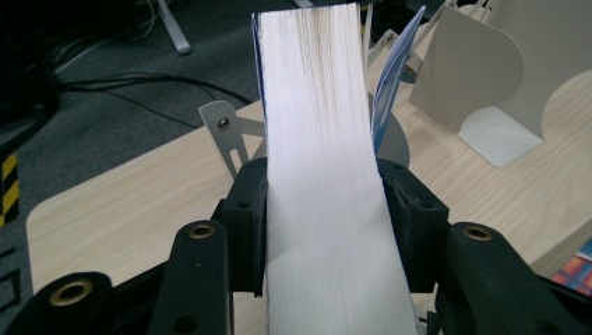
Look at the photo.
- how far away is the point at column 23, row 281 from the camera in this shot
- 94.2 cm.
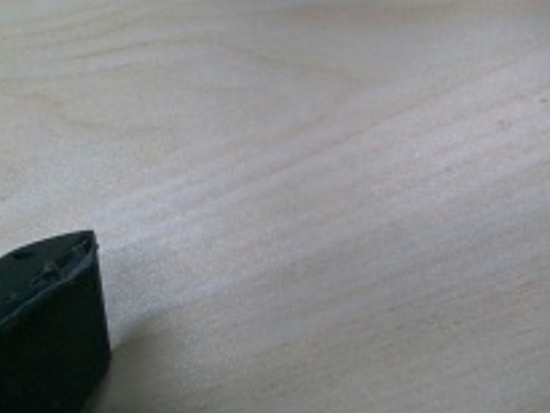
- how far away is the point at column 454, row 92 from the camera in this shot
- 11.6 cm.
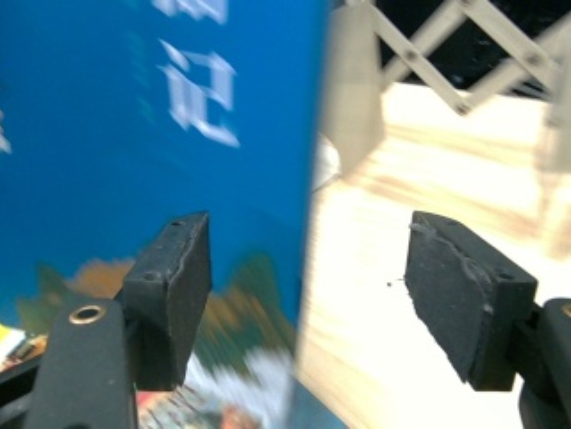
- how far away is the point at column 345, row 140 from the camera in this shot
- 33.7 cm.
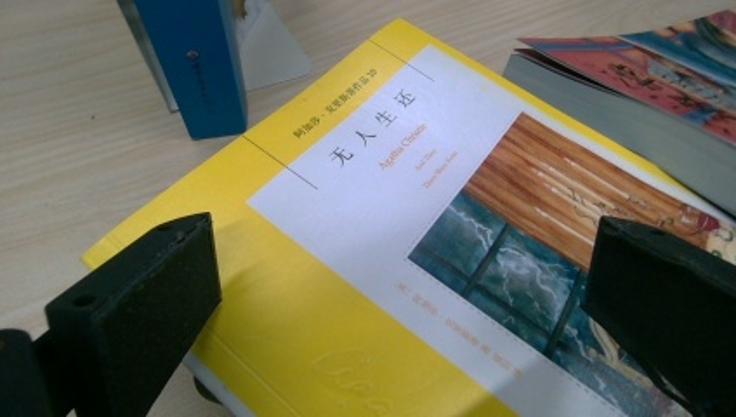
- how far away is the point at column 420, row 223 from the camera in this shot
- 11.5 cm.
